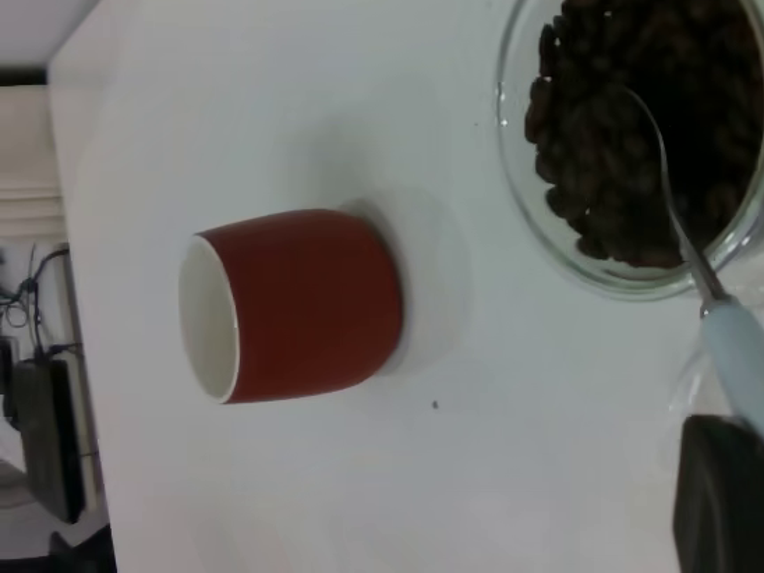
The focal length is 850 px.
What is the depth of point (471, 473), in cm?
39.2
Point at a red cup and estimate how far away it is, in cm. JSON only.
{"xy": [293, 301], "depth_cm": 37.8}
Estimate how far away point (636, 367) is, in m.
0.305
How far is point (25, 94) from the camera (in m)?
0.941
